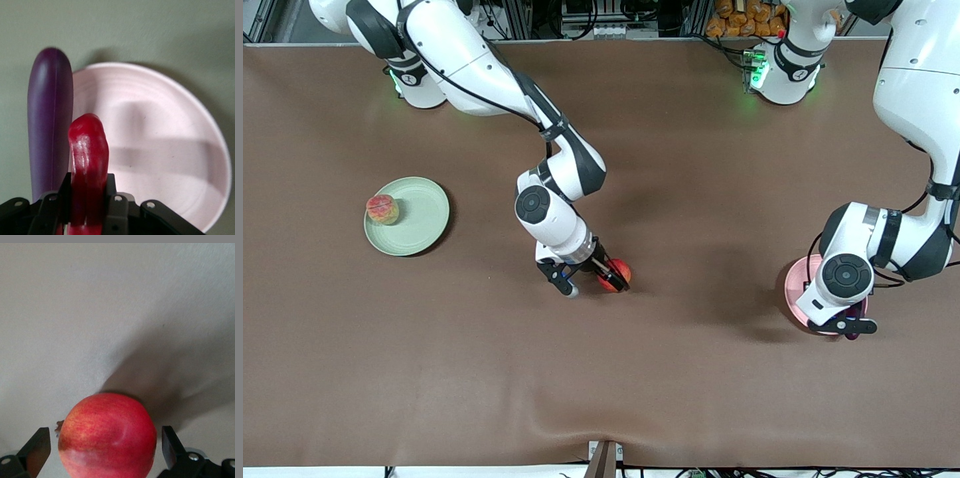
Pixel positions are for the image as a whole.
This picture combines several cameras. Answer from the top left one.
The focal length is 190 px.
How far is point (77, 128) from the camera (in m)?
0.132
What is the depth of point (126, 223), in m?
0.089
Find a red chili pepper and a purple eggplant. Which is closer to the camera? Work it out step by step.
Red chili pepper: pixel (87, 152), depth ≈ 12.7 cm
Purple eggplant: pixel (49, 122), depth ≈ 15.3 cm
Compare the depths: 12.7 < 15.3
Answer: red chili pepper
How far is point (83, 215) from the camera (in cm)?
12.7
